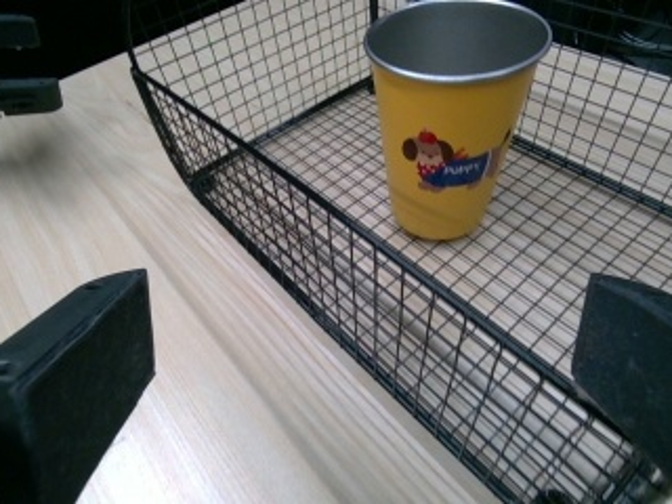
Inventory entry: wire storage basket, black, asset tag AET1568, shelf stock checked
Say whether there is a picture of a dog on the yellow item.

Yes, there is a cartoon dog on it.

What is the distance between the cup at (444, 137) and the point at (282, 185), measured point to point? Give it in cm. Reply in plain English.

Straight-line distance, the cup at (444, 137) to the point at (282, 185): 14.7 centimetres.

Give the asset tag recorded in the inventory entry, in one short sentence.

The asset tag is AET1568.

Of the point at (185, 183) and the cup at (444, 137), which sits deeper in the scene? Use a full sentence.

Looking at the point at (185, 183) and the cup at (444, 137), the one further back is the point at (185, 183).

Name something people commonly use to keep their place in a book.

A bookmark

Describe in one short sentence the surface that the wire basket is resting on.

It rests on a light-coloured surface with a wood grain.

I'm wondering how far the point at (185, 183) is from the point at (328, 383). Give it in cm. Use a full sentence.

A string stretched from the point at (328, 383) to the point at (185, 183) would measure 19.6 centimetres.

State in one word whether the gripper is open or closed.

Open

